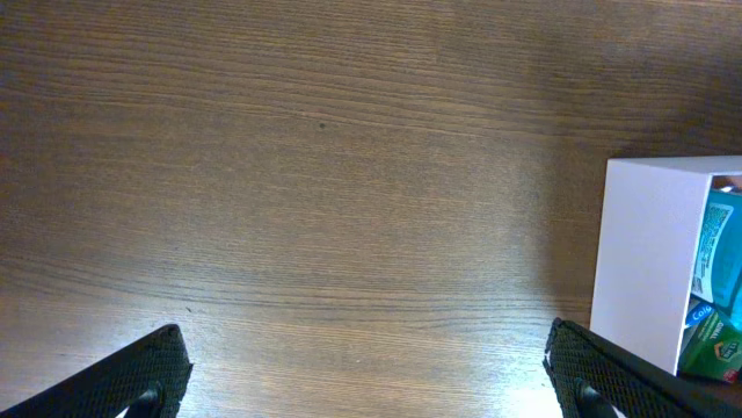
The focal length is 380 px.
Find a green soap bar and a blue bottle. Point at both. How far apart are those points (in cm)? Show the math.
Green soap bar: pixel (712, 340), depth ≈ 29.7 cm
Blue bottle: pixel (717, 280), depth ≈ 21.2 cm
Offset in the image plane ≈ 9.8 cm
Depth offset = 29.7 - 21.2 = 8.5 cm
Total distance = sqrt(offset in the image plane^2 + depth offset^2) = sqrt(9.8^2 + 8.5^2) = 13.0 cm
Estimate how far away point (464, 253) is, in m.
0.315
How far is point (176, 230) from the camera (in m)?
0.316
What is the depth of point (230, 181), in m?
0.306
